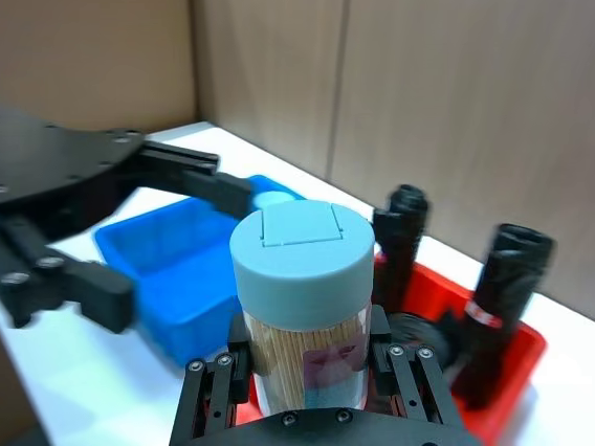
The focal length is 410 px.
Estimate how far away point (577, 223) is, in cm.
45.9
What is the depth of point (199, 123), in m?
0.934
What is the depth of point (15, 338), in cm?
40.4
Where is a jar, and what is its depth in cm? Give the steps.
Pixel: (302, 252)
Opposite edges: (245, 310), (369, 301)
Size in pixels = sqrt((369 - 245)**2 + (310 - 301)**2) = 124 px
True size ~ 3.9 cm
Depth = focal length * true size / size in pixels = 410 * 3.9 / 124 = 12.9 cm
